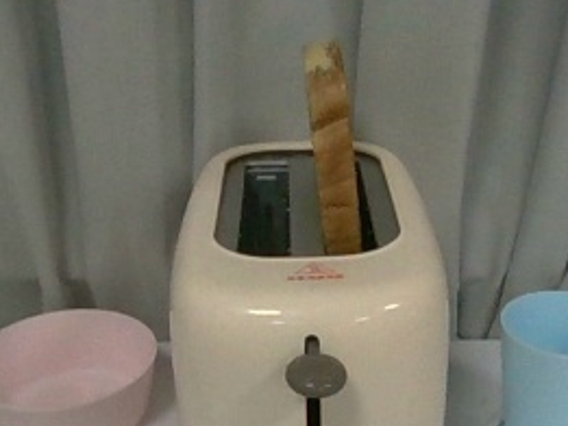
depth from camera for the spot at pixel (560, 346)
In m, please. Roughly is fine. Roughly 0.52 metres.
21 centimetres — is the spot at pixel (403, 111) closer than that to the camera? No.
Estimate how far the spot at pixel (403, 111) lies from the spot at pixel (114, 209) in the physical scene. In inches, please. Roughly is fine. Roughly 8 inches.
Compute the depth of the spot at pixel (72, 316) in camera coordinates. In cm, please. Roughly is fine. Roughly 58 centimetres.
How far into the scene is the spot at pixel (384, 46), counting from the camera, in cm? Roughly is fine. Roughly 50 centimetres.
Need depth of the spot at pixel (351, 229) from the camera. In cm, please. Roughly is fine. Roughly 42 centimetres.
